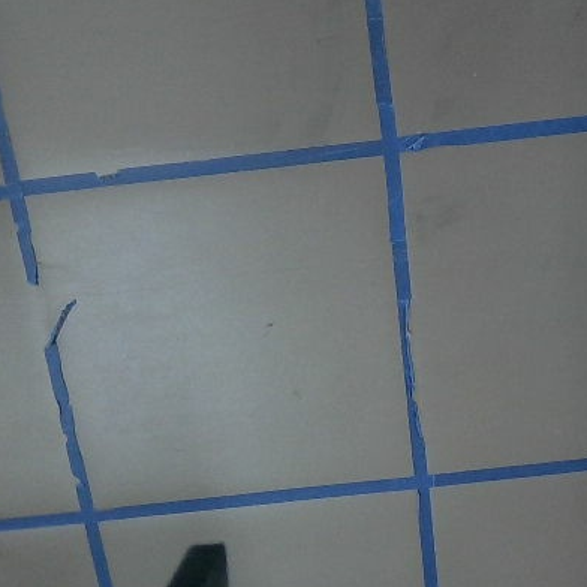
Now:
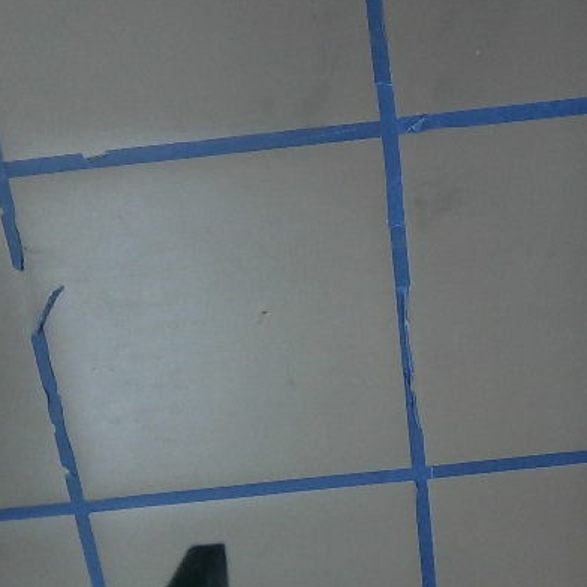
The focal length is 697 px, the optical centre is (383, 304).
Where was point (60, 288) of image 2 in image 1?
[73, 302]
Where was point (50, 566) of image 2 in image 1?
[60, 575]
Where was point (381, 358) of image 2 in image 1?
[383, 369]
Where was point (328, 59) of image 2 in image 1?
[332, 81]
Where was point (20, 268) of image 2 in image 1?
[34, 283]
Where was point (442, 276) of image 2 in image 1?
[442, 289]
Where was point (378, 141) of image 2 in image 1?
[379, 159]
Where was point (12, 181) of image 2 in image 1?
[28, 199]
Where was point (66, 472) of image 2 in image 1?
[77, 482]
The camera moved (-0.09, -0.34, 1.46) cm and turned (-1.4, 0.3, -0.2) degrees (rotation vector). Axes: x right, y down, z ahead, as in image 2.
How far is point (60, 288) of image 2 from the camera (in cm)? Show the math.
In image 1: (73, 302)
Lens distortion: small
Without the rotation = (73, 302) rotated by (1.4, -0.3, 0.2) degrees = (69, 284)
Disparity in x = 69 - 60 = 9 px, too small to triangulate
Depth by eye ≈ 45.9 cm
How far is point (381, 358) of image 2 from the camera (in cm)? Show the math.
In image 1: (383, 369)
Lens distortion: small
Without the rotation = (383, 369) rotated by (1.4, -0.3, 0.2) degrees = (379, 352)
Disparity in y = 352 - 358 = -6 px, too small to triangulate
Depth by eye ≈ 47.6 cm
